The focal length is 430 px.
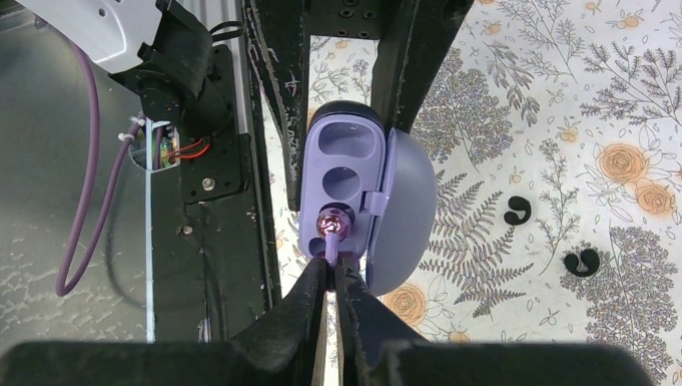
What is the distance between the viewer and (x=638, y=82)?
42.3 centimetres

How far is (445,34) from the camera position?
0.461 feet

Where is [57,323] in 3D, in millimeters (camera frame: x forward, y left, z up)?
(453, 307, -141)

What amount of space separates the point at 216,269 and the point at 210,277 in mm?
10

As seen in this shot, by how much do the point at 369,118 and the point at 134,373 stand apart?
0.387 feet

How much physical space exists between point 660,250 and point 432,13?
35.1cm

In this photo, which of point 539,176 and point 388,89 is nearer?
point 388,89

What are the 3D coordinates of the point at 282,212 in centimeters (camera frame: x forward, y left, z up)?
(44.9, 6.1, -2.0)

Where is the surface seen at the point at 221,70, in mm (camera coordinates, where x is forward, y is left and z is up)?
(523, 143, 146)

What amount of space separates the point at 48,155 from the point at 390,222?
56.0cm

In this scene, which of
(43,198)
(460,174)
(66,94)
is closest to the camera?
(460,174)

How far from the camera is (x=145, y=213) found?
481 mm

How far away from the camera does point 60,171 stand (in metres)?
0.528

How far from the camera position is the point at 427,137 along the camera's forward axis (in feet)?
1.467

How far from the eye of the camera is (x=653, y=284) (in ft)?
1.175

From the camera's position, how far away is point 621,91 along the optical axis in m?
0.423

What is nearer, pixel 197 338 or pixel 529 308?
pixel 529 308

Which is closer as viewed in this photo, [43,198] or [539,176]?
[539,176]

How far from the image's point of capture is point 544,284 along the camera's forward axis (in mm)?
375

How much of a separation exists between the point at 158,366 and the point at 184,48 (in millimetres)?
404

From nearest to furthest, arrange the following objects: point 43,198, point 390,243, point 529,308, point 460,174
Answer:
point 390,243 → point 529,308 → point 460,174 → point 43,198

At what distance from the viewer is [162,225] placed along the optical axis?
18.46 inches

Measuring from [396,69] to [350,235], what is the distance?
0.061 metres
